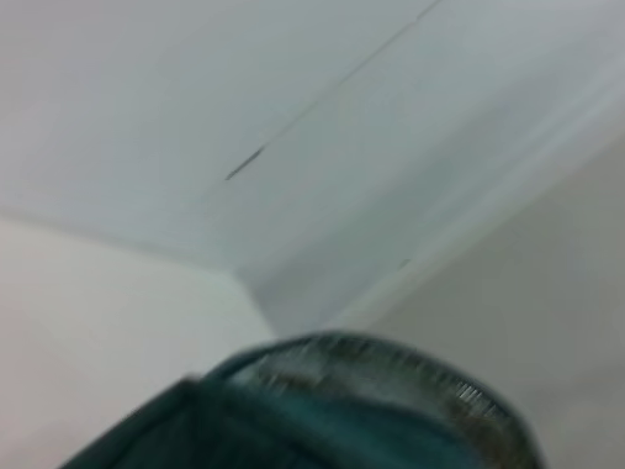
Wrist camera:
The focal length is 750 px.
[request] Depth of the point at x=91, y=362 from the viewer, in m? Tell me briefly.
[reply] Looking through the camera, the point at x=91, y=362 is about 0.486 m away.
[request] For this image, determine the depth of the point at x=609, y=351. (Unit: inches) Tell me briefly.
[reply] The point at x=609, y=351 has a depth from the camera of 53.4 in.
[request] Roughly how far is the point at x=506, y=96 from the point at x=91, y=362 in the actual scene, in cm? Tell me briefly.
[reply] Between the point at x=506, y=96 and the point at x=91, y=362, the distance is 57.5 cm.
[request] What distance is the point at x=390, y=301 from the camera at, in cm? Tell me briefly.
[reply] Looking through the camera, the point at x=390, y=301 is about 139.0 cm away.
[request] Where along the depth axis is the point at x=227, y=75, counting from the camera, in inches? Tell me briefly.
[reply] The depth of the point at x=227, y=75 is 20.5 in.
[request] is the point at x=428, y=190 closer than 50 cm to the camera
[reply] No.
